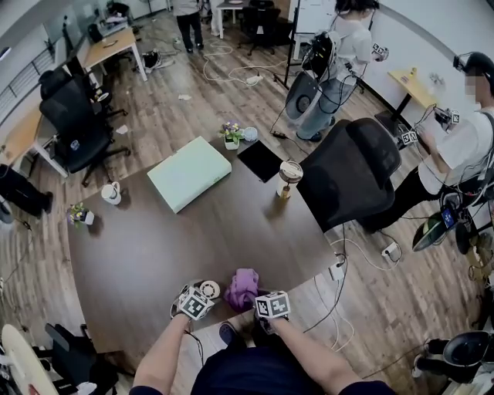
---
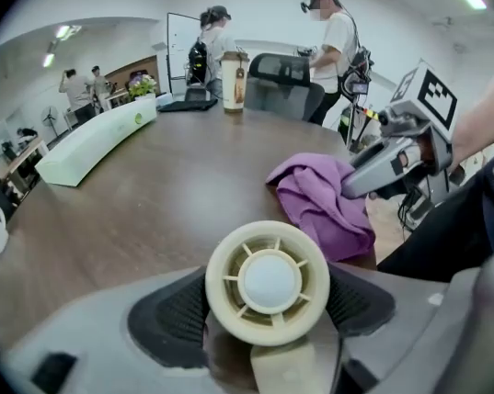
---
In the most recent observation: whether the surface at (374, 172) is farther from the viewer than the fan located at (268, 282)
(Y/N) Y
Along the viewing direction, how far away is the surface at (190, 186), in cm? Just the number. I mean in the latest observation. 18.7
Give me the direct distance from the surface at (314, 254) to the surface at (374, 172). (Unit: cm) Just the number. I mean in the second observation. 12.3
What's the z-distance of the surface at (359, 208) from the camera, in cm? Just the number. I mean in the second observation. 12.7
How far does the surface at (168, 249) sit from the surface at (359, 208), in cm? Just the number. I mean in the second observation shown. 20.8
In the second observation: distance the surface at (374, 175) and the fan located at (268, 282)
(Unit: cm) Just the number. 15.3
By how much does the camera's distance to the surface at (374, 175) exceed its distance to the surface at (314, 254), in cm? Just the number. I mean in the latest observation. 4.5
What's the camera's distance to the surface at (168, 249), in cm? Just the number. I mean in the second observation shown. 12.8
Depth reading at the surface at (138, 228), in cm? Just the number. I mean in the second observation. 14.0
